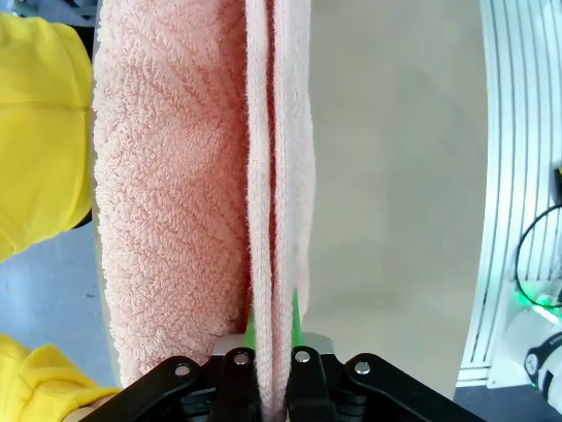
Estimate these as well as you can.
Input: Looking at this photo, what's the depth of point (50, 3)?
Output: 139.6 centimeters
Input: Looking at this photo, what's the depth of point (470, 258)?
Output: 49.2 centimeters
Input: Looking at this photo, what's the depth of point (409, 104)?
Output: 47.3 centimeters
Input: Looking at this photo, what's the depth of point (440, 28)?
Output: 44.9 centimeters
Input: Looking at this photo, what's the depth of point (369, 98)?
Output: 47.8 centimeters
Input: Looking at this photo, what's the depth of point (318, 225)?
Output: 51.1 centimeters
